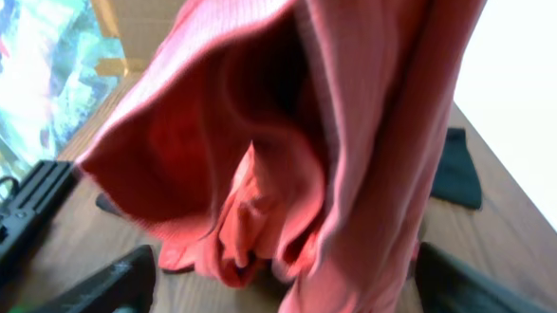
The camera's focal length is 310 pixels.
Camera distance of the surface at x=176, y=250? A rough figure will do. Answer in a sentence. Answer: As far as I can tell, the surface at x=176, y=250 is 397 millimetres from the camera.
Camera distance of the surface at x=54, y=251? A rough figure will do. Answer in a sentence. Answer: As far as I can tell, the surface at x=54, y=251 is 391 millimetres from the camera.
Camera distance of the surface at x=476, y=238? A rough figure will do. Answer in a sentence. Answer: As far as I can tell, the surface at x=476, y=238 is 438 millimetres from the camera.
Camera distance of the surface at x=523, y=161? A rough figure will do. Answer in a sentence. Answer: As far as I can tell, the surface at x=523, y=161 is 526 millimetres from the camera.
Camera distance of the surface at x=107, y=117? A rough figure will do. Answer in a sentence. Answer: As far as I can tell, the surface at x=107, y=117 is 615 millimetres from the camera.
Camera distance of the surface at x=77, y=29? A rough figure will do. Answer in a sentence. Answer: As far as I can tell, the surface at x=77, y=29 is 797 millimetres from the camera.
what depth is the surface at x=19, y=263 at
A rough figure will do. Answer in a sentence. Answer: The surface at x=19, y=263 lies at roughly 378 millimetres from the camera.
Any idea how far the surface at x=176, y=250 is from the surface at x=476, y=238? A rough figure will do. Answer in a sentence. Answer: The distance separating the surface at x=176, y=250 and the surface at x=476, y=238 is roughly 421 millimetres.
